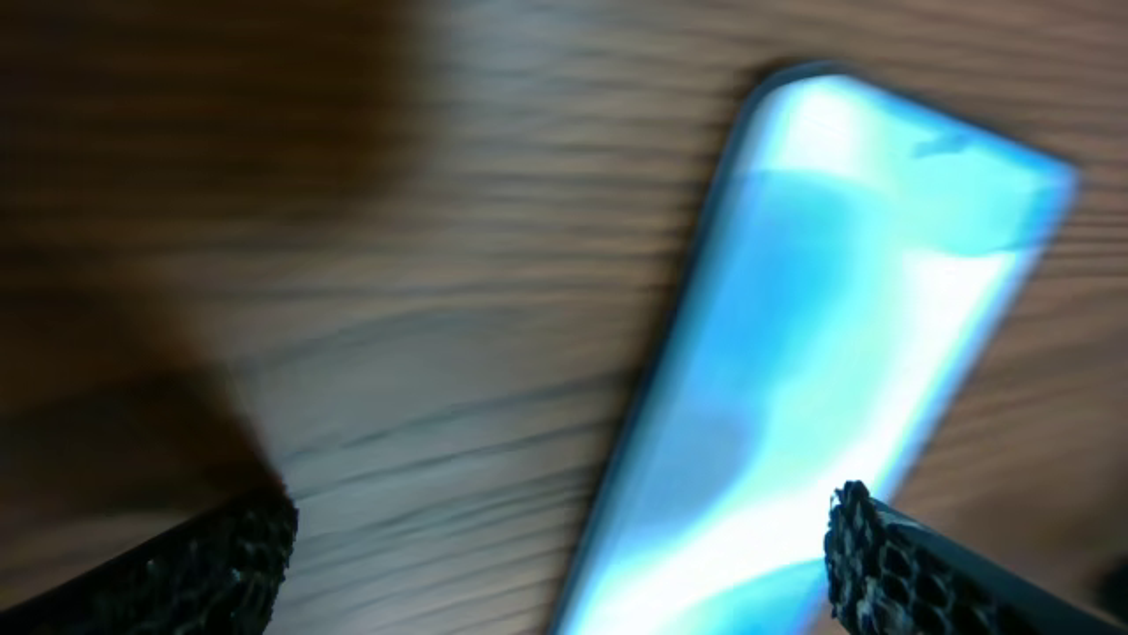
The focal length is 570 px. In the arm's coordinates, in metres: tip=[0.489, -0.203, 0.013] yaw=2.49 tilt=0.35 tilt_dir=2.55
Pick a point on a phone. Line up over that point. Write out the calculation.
Phone: pixel (883, 214)
Where the gripper would land: (526, 450)
Gap right in the picture ~ 0.069 m
Gap up in the picture ~ 0.043 m
Picture right, in the arm's axes = (cos(yaw), sin(yaw)) = (cos(2.49), sin(2.49)) = (-0.795, 0.606)
Picture up, in the arm's axes = (-sin(yaw), cos(yaw)) = (-0.606, -0.795)
Move = gap right * picture right + gap up * picture up = 0.069 * (-0.795, 0.606) + 0.043 * (-0.606, -0.795) = (-0.081, 0.008) m
Goal = tip + move = (0.489, -0.203) + (-0.081, 0.008) = (0.408, -0.195) m
Distance to move = sqrt((-0.081)**2 + 0.008**2) = 0.081 m
Already lined up (within 0.02 m)? 0.081 >= 0.02, so no
